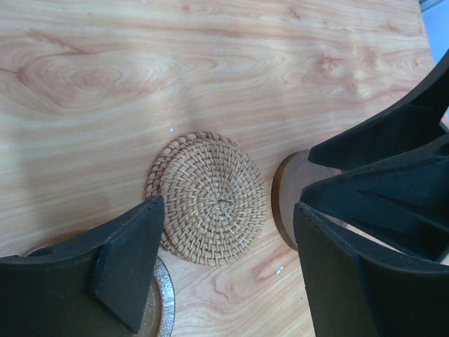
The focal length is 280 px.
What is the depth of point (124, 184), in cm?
19.3
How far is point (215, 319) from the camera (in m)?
0.217
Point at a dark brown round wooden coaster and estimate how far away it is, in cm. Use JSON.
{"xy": [295, 173], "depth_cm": 27.7}
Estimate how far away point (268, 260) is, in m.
0.253
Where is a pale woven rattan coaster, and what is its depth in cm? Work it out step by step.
Position in the image: (209, 182)
Opposite edges: (187, 135), (228, 262)
Size in the image = √((228 - 187)² + (262 - 135)²) = 133 px
Real size ≈ 10.5 cm
Depth = focal length · real size / size in the image = 280 · 10.5 / 133 = 22.1 cm
